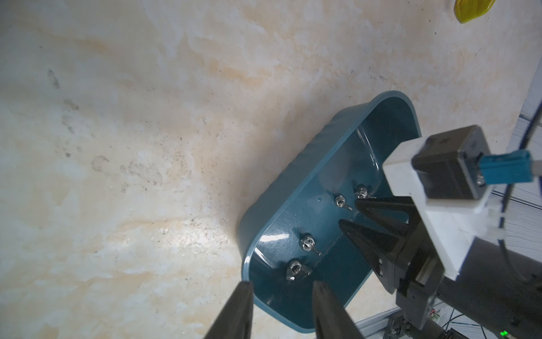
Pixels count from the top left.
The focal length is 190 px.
Prompt: The spot at pixel 119,171 or the spot at pixel 171,261, farther from camera? Format: JSON
Response: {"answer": "spot at pixel 171,261"}

Prompt: The spot at pixel 348,87 or the spot at pixel 198,255, farther from camera? Format: JSON
Response: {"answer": "spot at pixel 348,87"}

Prompt: The spot at pixel 413,268 or the spot at pixel 226,186, farther from camera? Format: JSON
Response: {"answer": "spot at pixel 226,186"}

Prompt: Report the depth value at the spot at pixel 302,11. [centimeters] Format: JSON
Response: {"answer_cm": 19.0}

Prompt: How far does the spot at pixel 171,261 sit from the spot at pixel 198,255 (centimeters)? Format: JSON
Response: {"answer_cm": 2.5}

